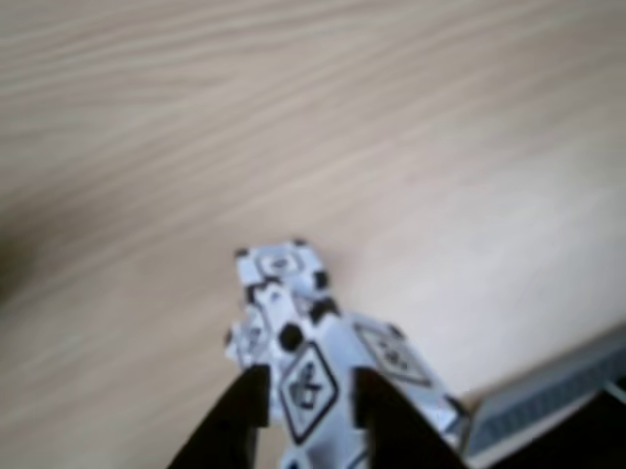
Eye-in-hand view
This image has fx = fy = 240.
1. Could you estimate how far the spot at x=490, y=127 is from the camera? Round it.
~15 centimeters
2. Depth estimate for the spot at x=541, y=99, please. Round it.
~14 centimeters
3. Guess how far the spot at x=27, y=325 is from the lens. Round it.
~20 centimeters
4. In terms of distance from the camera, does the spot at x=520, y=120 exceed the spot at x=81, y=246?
no
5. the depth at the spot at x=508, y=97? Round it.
~14 centimeters
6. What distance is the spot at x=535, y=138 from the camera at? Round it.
~15 centimeters
